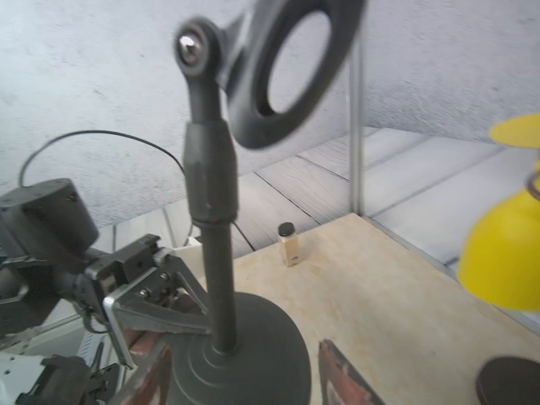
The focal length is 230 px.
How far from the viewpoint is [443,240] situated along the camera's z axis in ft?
1.805

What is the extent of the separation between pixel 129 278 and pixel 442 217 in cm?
61.1

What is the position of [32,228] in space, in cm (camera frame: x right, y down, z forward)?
(-19.2, 2.0, 16.1)

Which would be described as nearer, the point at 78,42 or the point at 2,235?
the point at 2,235

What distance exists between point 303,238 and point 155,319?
578 millimetres

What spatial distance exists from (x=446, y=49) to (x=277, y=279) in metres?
0.534

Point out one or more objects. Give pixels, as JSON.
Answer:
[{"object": "pole", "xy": [216, 245]}, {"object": "ring-shaped clip", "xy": [289, 74]}]

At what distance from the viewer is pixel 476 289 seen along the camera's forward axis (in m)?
0.283

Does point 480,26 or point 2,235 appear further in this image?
point 480,26

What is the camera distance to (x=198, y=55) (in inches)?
3.01

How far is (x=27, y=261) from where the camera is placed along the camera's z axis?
173 mm

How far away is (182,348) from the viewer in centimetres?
14.5

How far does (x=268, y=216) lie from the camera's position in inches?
27.02

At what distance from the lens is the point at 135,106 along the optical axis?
459 millimetres

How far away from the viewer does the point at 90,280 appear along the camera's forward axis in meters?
0.153

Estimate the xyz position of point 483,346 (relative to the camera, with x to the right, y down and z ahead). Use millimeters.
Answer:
(342, 218, 394)

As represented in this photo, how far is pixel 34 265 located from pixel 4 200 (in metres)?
0.056

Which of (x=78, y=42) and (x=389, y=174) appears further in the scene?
(x=389, y=174)
